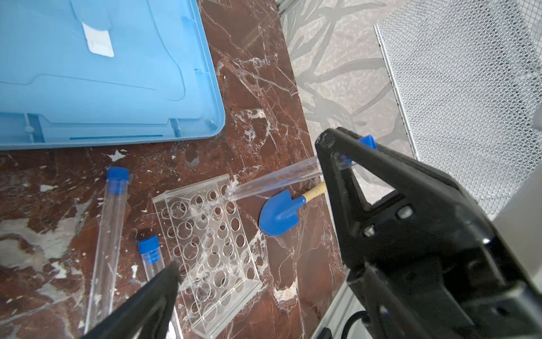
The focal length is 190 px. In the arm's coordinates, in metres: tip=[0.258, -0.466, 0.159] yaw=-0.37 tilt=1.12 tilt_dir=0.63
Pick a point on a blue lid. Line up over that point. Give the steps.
Blue lid: pixel (149, 245)
Going straight down, the gripper lands at: (154, 267)
Error right in the picture ≈ -0.012 m
Error up in the picture ≈ 0.018 m
Picture right, in the arm's axes = (cos(yaw), sin(yaw)) = (cos(-0.37), sin(-0.37)) = (0.932, -0.362)
Picture up, in the arm's axes = (-sin(yaw), cos(yaw)) = (0.362, 0.932)
Move = error right × picture right + error up × picture up = -0.012 × (0.932, -0.362) + 0.018 × (0.362, 0.932) = (-0.005, 0.021) m
Target = tip + move = (0.258, -0.466) + (-0.005, 0.021) = (0.253, -0.445) m
Length of the move = √((-0.005)² + 0.021²) = 0.022 m
Lined up to begin with (within 0.02 m)? 0.022 ≥ 0.02, so no
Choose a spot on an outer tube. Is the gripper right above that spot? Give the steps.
Outer tube: pixel (111, 221)
Going straight down, the gripper lands at: (154, 267)
Error right in the picture ≈ -0.042 m
Error up in the picture ≈ 0.036 m
Picture right, in the arm's axes = (cos(yaw), sin(yaw)) = (cos(-0.37), sin(-0.37)) = (0.932, -0.362)
Picture up, in the arm's axes = (-sin(yaw), cos(yaw)) = (0.362, 0.932)
Move = error right × picture right + error up × picture up = -0.042 × (0.932, -0.362) + 0.036 × (0.362, 0.932) = (-0.026, 0.049) m
Target = tip + move = (0.258, -0.466) + (-0.026, 0.049) = (0.232, -0.417) m
Length of the move = √((-0.026)² + 0.049²) = 0.055 m
Lined up (within 0.02 m)? 0.055 ≥ 0.02, so no
